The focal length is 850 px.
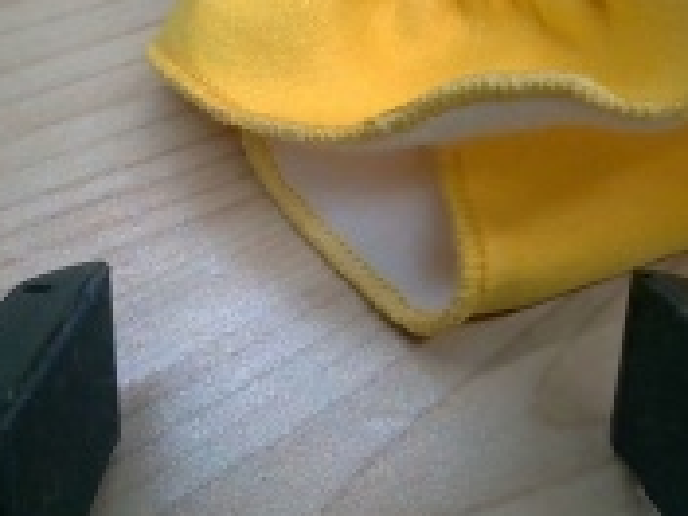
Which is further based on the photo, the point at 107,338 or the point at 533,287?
the point at 533,287

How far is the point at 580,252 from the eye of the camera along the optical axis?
113 millimetres

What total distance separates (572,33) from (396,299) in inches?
1.54

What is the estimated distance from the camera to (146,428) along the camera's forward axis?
10.6 centimetres

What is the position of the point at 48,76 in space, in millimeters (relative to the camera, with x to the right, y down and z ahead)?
(-47, -29, 133)

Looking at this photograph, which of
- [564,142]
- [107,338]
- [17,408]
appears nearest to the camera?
[17,408]

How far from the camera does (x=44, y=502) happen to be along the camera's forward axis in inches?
2.75

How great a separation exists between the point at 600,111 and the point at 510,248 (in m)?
0.027

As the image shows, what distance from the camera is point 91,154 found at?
4.96 inches

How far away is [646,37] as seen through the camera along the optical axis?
9.1 centimetres

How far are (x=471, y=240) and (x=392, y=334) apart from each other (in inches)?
0.67

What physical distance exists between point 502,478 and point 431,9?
0.198ft

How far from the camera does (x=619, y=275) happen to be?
4.81 inches

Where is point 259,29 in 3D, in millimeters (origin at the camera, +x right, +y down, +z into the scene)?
(-11, -30, 110)

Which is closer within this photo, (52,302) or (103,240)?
(52,302)

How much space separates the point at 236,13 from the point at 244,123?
16 mm

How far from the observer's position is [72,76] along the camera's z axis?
0.134 m

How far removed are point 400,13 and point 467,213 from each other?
2.7cm

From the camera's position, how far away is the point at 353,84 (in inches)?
4.19

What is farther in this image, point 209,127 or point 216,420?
point 209,127

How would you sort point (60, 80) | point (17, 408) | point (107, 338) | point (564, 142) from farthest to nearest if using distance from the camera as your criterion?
point (60, 80) > point (564, 142) > point (107, 338) > point (17, 408)

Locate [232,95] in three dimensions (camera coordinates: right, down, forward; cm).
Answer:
(-1.4, -2.1, 10.9)

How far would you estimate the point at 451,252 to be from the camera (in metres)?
0.115
